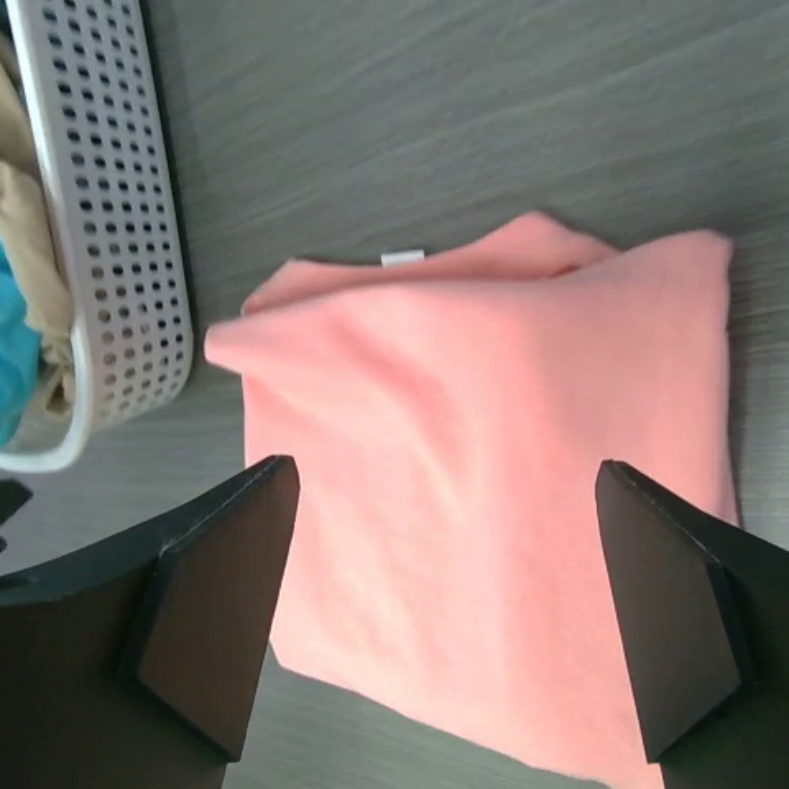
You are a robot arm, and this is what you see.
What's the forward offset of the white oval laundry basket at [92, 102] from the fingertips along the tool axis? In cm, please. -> 24.9 centimeters
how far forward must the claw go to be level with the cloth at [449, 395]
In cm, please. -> 9.3 centimeters
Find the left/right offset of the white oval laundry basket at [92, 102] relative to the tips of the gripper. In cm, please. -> Left by 18.9 centimeters
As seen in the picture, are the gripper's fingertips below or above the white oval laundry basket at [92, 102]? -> Below
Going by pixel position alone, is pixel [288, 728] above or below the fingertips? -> Below
